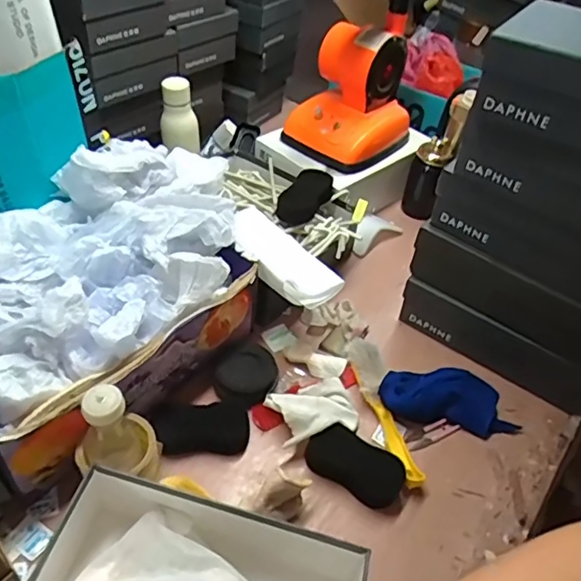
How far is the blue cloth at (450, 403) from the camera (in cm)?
80.0
